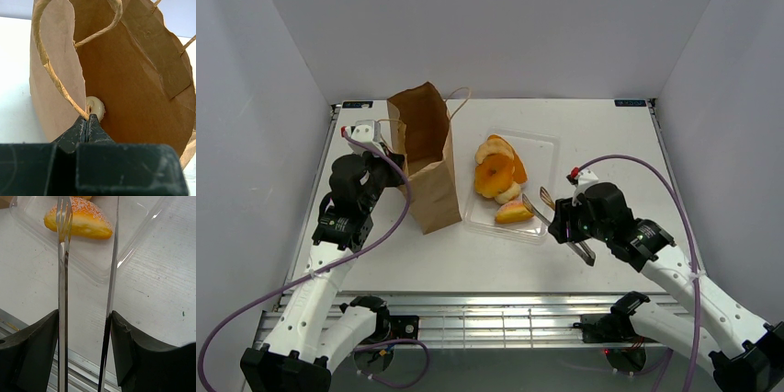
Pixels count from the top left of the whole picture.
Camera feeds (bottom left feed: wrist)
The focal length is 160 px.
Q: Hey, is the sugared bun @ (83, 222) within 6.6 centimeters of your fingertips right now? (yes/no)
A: No.
